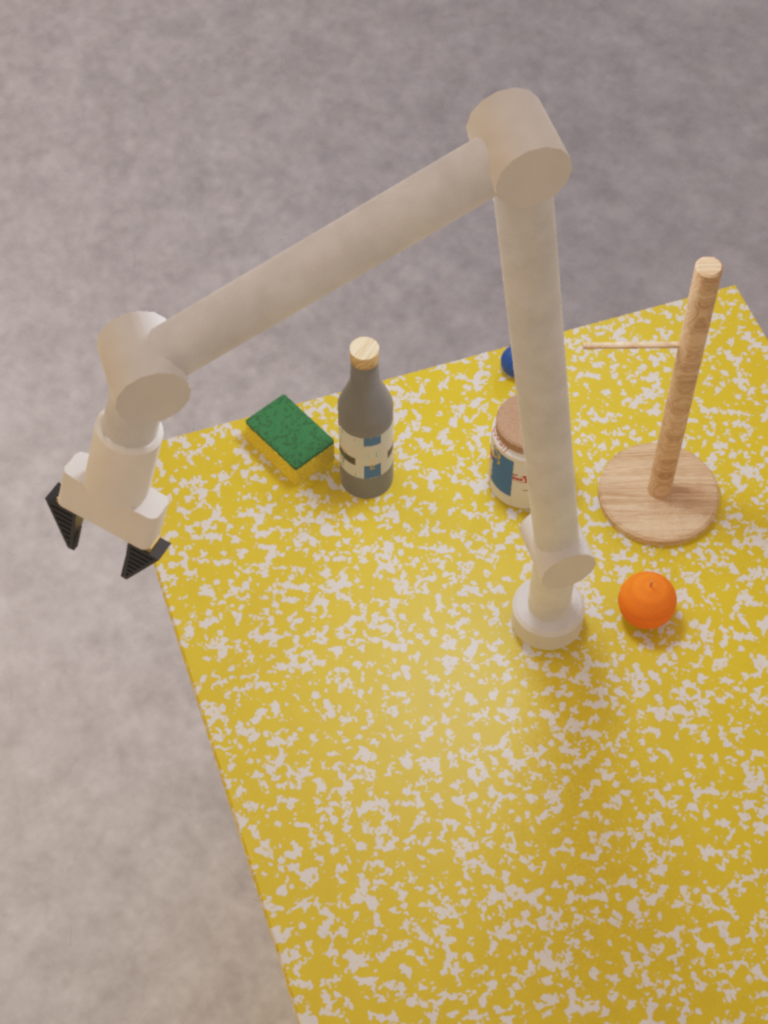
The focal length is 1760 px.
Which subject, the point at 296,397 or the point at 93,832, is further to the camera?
the point at 296,397

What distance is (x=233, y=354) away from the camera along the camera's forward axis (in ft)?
9.824

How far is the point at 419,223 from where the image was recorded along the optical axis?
1.281 m

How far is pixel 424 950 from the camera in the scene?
5.551 feet

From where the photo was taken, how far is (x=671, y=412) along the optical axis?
1836 mm

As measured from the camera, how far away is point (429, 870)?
1737mm

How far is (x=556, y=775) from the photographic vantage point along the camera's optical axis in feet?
5.885

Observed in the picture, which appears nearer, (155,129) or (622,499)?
(622,499)

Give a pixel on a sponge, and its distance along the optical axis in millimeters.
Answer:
(290,439), 1983 millimeters

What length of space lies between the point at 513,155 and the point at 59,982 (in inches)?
60.84

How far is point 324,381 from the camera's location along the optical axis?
296.1cm

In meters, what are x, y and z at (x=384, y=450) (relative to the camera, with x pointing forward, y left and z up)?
(1.920, -0.001, 0.067)

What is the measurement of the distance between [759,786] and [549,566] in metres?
0.317

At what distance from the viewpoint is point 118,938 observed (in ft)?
7.951

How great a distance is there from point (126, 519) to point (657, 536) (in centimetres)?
70.4

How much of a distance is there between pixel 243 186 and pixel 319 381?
47.4cm

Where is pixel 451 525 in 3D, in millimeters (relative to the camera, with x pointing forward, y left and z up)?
(1963, -75, -15)

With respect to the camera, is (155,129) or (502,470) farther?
(155,129)
